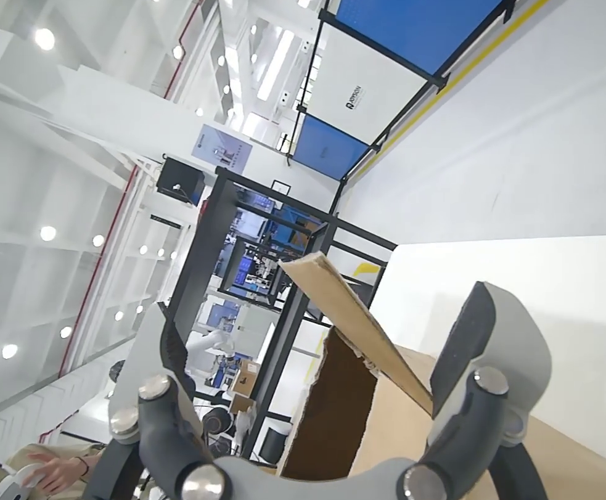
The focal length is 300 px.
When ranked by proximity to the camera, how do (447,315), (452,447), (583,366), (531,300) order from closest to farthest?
(452,447), (583,366), (531,300), (447,315)

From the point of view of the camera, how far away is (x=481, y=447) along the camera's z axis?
0.06 metres

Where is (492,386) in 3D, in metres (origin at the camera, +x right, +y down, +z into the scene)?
(0.044, 0.032, 0.064)

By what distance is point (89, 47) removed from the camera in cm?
340.8

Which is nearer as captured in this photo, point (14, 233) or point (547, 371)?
point (547, 371)

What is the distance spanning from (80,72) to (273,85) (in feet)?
8.94

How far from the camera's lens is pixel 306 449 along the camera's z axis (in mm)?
403

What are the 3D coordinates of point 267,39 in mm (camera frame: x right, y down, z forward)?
(-587, -3355, 4924)

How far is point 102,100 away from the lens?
3141 millimetres

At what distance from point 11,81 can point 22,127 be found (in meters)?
0.53

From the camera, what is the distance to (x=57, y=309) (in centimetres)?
432.3

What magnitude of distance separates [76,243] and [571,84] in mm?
5430

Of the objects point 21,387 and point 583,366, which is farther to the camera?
point 21,387

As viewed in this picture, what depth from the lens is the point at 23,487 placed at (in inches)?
27.09

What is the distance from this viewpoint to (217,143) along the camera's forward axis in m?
3.27

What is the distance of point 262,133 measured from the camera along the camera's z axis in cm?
510.1

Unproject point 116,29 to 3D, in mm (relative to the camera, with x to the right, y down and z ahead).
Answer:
(-2154, -2528, 3571)

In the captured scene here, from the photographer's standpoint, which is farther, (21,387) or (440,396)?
(21,387)

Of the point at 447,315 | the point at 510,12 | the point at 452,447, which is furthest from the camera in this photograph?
the point at 510,12

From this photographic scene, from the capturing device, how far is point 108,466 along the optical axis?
71mm

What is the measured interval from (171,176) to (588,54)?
3347mm

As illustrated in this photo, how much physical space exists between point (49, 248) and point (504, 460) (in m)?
5.08
